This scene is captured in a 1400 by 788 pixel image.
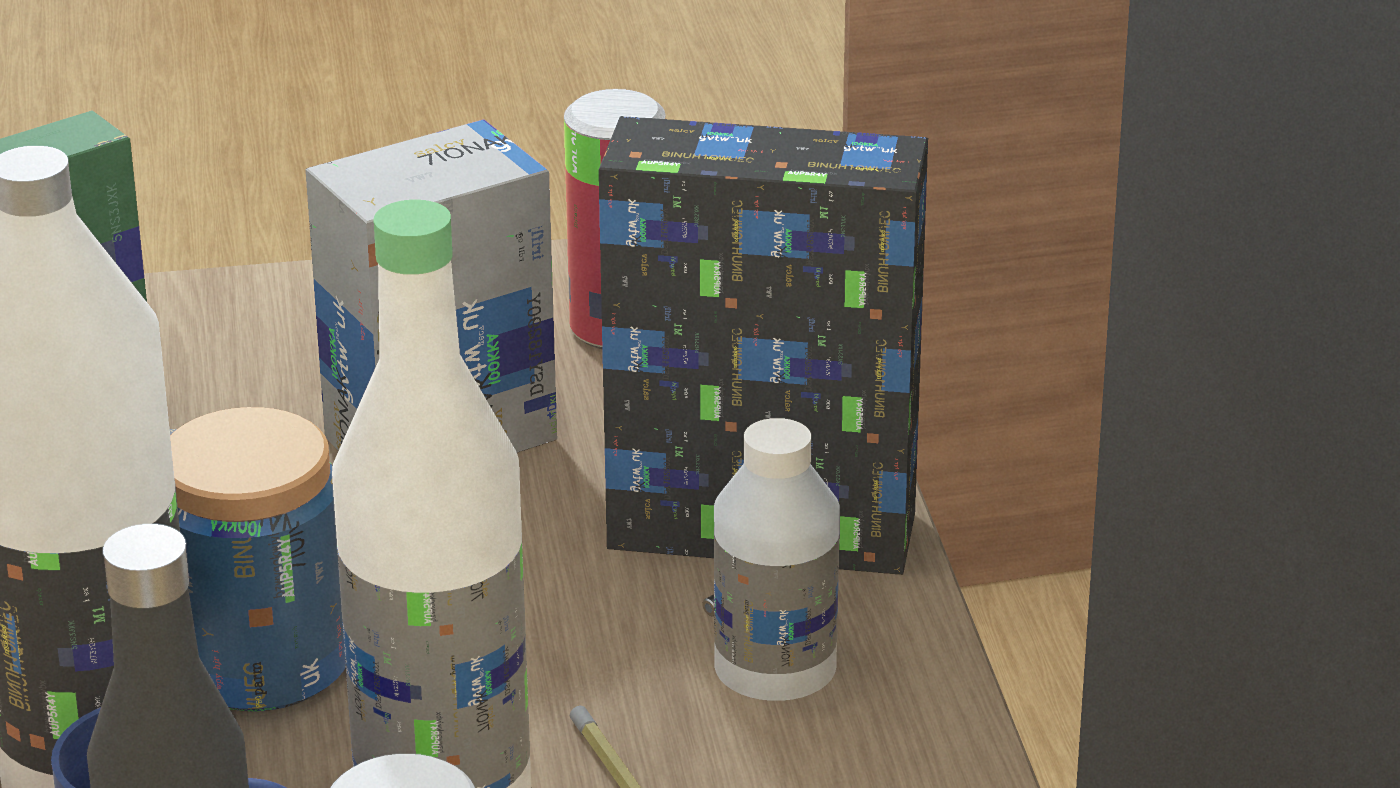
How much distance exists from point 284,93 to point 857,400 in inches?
103.38

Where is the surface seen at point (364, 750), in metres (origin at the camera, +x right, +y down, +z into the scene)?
(-0.141, 0.150, 1.429)

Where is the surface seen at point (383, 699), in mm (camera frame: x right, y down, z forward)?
(-131, 126, 1404)

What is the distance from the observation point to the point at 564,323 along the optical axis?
6.071ft

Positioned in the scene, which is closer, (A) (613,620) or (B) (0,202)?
(B) (0,202)

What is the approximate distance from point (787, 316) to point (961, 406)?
1552 mm

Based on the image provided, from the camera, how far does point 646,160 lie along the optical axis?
1.559m

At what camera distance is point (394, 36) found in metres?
4.266

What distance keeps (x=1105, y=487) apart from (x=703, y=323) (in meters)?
0.554

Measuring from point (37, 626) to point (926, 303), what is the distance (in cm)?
172.0

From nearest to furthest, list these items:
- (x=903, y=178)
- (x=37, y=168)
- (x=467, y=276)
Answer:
(x=37, y=168) → (x=903, y=178) → (x=467, y=276)

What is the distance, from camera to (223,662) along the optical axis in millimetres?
1532

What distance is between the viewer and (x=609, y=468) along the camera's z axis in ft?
5.372

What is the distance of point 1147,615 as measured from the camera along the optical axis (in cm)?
200.4

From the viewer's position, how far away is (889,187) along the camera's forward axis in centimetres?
153.6

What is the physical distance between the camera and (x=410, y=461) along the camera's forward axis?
4.422 ft

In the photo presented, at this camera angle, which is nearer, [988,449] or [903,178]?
[903,178]

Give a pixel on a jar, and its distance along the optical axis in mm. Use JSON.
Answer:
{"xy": [260, 554], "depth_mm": 1501}
